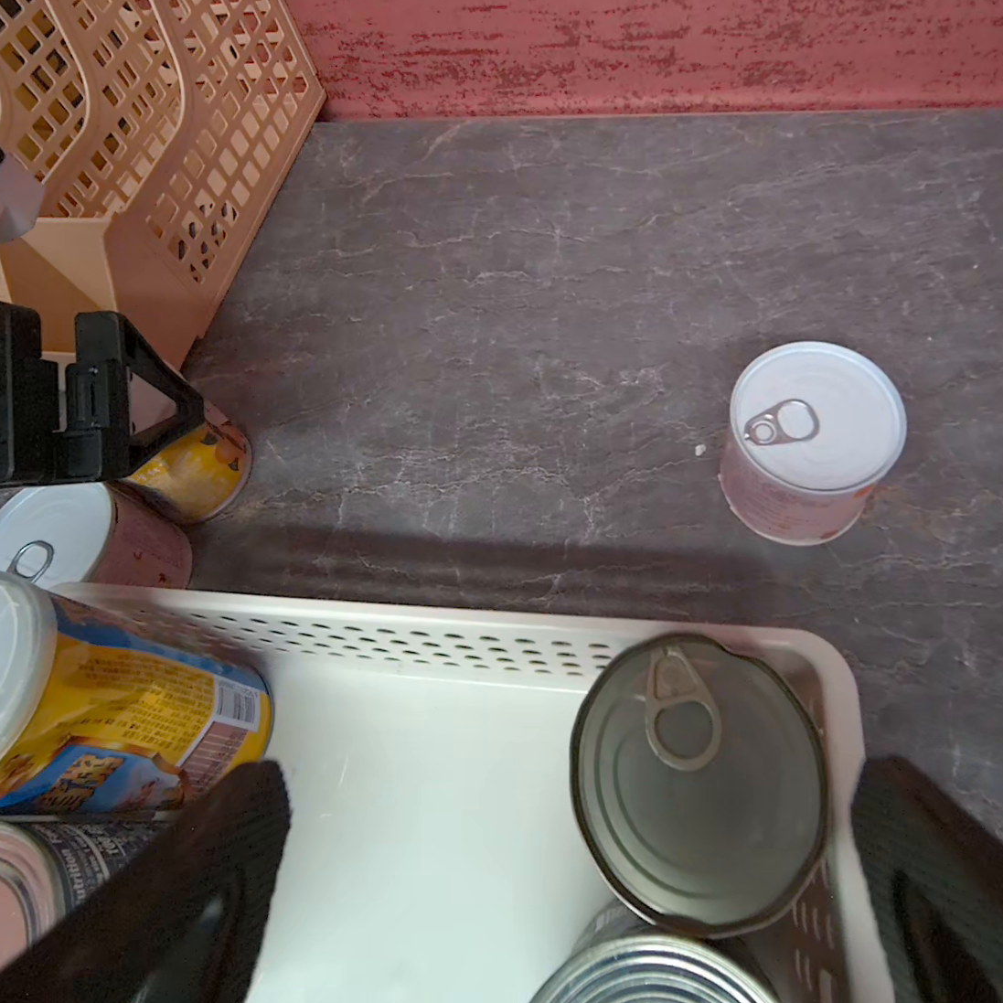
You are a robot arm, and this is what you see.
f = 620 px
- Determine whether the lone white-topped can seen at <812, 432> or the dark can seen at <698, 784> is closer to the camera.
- The dark can is closer to the camera.
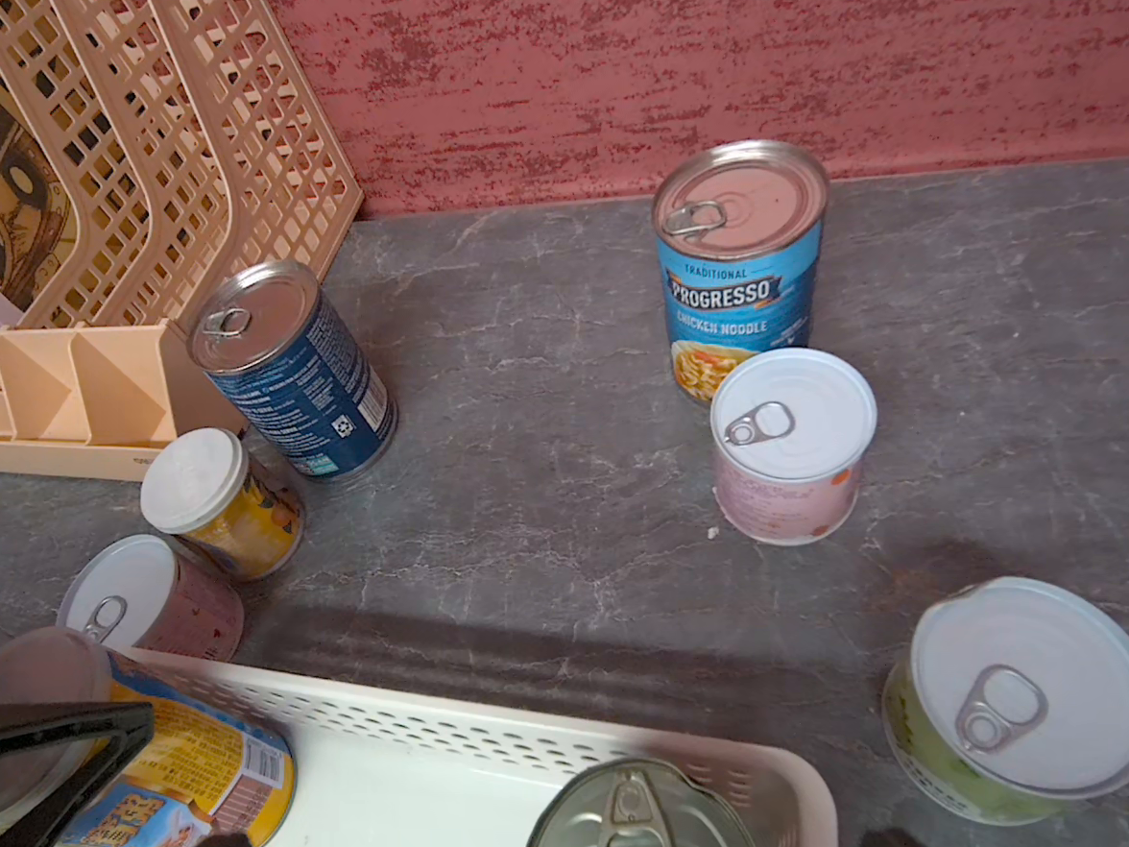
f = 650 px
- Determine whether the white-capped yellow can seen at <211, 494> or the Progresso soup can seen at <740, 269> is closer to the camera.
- The Progresso soup can is closer to the camera.
